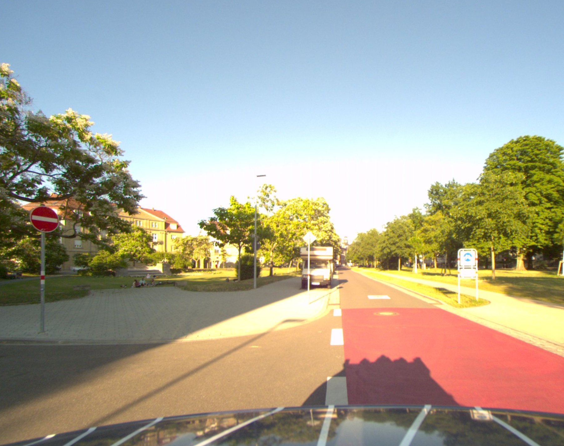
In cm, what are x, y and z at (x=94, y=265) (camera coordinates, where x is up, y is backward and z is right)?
(-823, -5822, -3316)

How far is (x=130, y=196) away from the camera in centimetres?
1563

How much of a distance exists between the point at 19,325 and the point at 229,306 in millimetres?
5689

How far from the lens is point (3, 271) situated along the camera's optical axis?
49.3 m

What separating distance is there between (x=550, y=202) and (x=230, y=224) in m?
40.2

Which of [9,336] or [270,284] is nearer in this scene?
[9,336]

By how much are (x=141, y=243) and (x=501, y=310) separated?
290ft

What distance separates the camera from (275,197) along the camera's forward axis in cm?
3132

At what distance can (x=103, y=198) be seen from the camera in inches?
713

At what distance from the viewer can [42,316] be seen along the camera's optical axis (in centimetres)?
1016

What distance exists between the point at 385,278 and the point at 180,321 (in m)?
24.0

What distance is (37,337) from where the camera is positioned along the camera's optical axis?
7.46 meters

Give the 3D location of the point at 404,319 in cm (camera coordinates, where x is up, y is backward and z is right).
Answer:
(-292, -789, 376)

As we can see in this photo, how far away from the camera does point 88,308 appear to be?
1155 centimetres

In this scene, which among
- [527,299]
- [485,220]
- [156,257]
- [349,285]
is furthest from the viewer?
[156,257]

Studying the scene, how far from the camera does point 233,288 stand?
17059mm

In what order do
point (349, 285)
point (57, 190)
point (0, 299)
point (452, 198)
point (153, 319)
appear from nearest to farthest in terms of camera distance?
point (153, 319), point (0, 299), point (57, 190), point (349, 285), point (452, 198)

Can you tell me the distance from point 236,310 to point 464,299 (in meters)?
9.87

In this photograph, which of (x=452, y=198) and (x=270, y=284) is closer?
(x=270, y=284)

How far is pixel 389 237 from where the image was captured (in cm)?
4479

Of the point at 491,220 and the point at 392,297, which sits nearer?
the point at 392,297

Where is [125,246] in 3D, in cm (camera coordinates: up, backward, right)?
(-679, -8309, -3953)

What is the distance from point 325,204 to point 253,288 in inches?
1692
